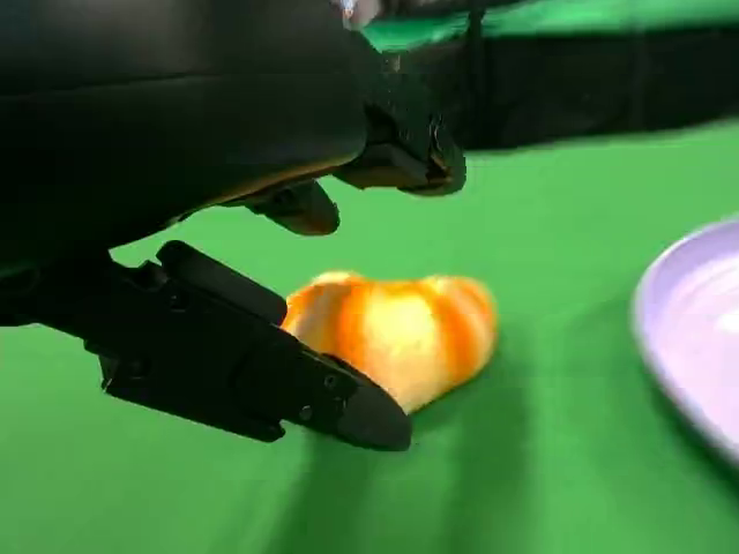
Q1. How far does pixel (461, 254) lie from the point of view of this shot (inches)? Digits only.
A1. 12.5

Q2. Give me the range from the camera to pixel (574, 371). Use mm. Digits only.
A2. 204

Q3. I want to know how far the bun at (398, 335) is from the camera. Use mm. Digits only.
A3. 170

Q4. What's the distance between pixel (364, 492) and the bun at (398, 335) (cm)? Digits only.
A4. 6.2

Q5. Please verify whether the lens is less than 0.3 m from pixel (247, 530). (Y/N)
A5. Y

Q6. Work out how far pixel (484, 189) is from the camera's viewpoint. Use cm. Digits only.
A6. 41.4

